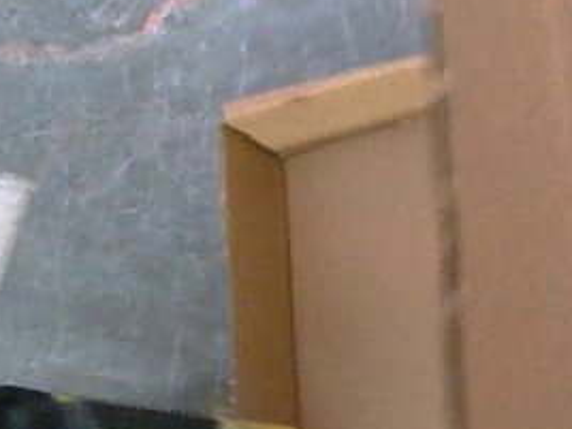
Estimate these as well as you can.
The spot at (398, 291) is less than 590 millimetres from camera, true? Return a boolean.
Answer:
True
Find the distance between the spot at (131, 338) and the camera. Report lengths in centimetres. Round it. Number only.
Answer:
35
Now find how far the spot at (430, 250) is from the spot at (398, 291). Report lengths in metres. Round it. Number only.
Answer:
0.02
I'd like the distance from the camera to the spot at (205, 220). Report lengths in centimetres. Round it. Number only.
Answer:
34
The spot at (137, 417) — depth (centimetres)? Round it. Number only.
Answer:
22
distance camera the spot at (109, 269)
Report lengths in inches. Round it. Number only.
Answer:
14
